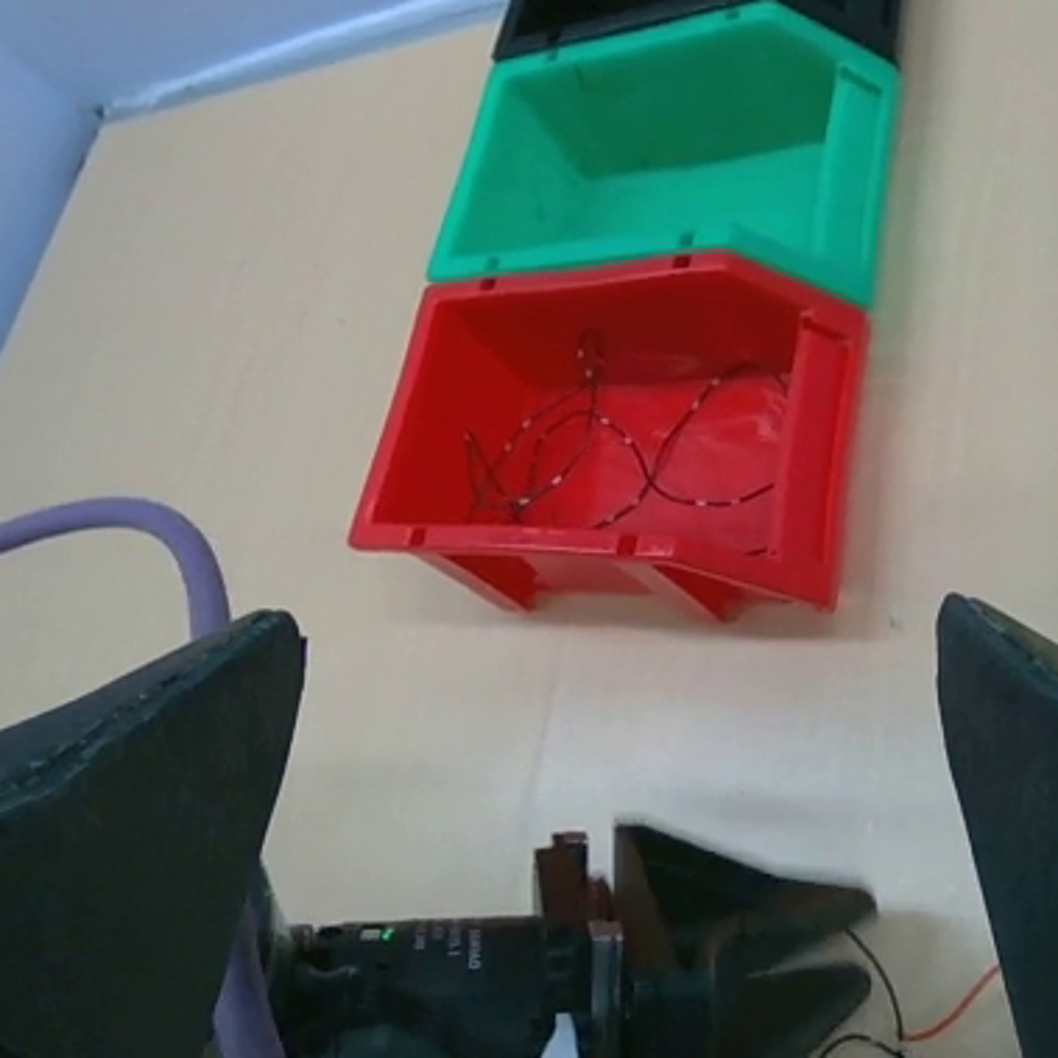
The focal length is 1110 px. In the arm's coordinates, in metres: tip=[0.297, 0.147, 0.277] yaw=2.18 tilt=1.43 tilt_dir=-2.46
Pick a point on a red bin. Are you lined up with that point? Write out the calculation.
Red bin: pixel (593, 545)
Where the gripper would land if it went straight down: (998, 921)
Gap right in the image ≈ -0.098 m
Gap up in the image ≈ 0.115 m
Image right, in the arm's axes = (cos(yaw), sin(yaw)) = (cos(2.18), sin(2.18)) = (-0.572, 0.820)
Image up, in the arm's axes = (-sin(yaw), cos(yaw)) = (-0.820, -0.572)
Move = gap right * image right + gap up * image up = -0.098 * (-0.572, 0.820) + 0.115 * (-0.820, -0.572) = (-0.038, -0.146) m
New position = tip + move = (0.297, 0.147) + (-0.038, -0.146) = (0.259, 0.001) m
Length of the move = sqrt((-0.038)^2 + (-0.146)^2) = 0.151 m
Lined up (within 0.02 m)? 0.151 >= 0.02, so no
